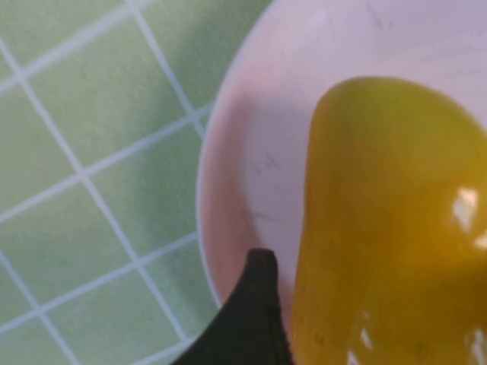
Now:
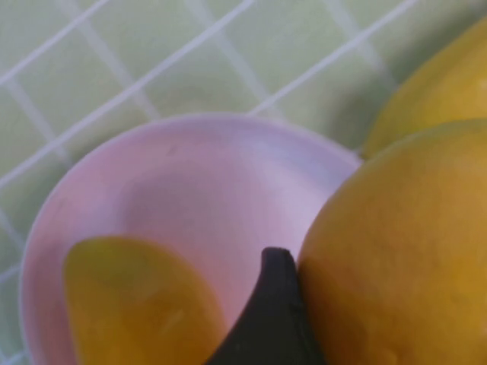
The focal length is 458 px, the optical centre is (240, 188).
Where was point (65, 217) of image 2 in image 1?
[266, 53]
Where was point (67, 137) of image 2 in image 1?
out of view
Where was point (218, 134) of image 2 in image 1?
out of view
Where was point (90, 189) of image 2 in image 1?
[305, 17]
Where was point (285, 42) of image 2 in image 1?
out of view
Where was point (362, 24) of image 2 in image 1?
out of view
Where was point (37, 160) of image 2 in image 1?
out of view
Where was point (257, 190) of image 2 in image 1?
out of view
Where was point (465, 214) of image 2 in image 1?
out of view
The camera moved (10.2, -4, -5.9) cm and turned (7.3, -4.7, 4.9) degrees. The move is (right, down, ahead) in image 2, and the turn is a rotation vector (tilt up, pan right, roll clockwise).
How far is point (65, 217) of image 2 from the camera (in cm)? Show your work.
In image 1: (266, 53)
Lens distortion: small
Corrected for the turn = (266, 53) rotated by (-7.3, 4.7, -4.9) degrees = (294, 110)
Shift in x = 294 - 65 = 229 px
Pixels from centre = 294 - 240 = 54 px
Depth = (focal length * move right - pixels from centre * move ahead) / shift = (458 * 10.2 - 54 * (-5.9)) / 229 = (4671.6 - (-318.6)) / 229 = 4990.2 / 229 = 21.8 cm
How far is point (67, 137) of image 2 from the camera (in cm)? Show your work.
In image 1: out of view, so can't triangulate
Depth ≈ 22.8 cm
